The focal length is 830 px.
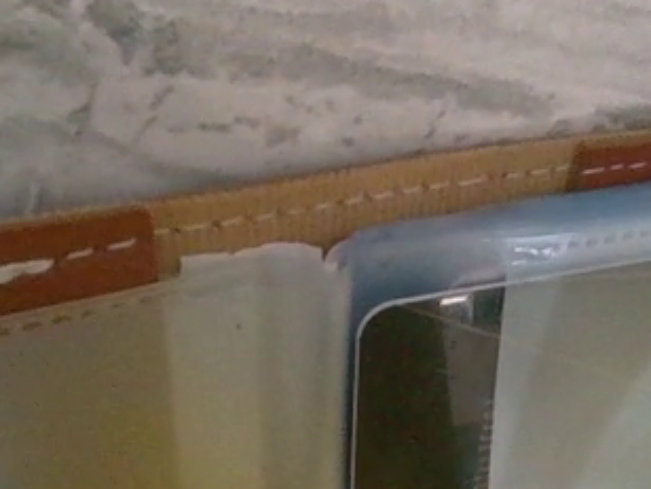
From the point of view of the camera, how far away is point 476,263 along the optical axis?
7.7cm

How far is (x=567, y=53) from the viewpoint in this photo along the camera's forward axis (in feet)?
0.265

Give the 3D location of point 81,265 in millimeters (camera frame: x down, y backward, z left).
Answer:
(2, -65, 19)

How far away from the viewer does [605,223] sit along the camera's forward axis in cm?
8.1

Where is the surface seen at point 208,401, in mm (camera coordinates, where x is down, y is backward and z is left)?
(14, -75, 11)

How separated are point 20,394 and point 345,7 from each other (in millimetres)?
41

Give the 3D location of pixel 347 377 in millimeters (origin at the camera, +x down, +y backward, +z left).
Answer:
(13, -79, -2)

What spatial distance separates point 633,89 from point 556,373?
31 mm

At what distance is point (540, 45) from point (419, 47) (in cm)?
1.3

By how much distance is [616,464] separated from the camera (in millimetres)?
97

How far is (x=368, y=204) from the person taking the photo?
75 millimetres

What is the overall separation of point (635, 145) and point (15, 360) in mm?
63

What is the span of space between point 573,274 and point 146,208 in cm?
4.2

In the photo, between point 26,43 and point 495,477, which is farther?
point 495,477

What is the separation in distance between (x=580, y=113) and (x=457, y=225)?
0.76 inches

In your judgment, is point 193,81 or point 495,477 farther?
point 495,477

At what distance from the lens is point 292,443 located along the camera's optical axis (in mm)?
80

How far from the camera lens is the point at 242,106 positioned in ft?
0.228

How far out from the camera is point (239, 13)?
6.6 centimetres

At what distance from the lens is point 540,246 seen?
0.079 m
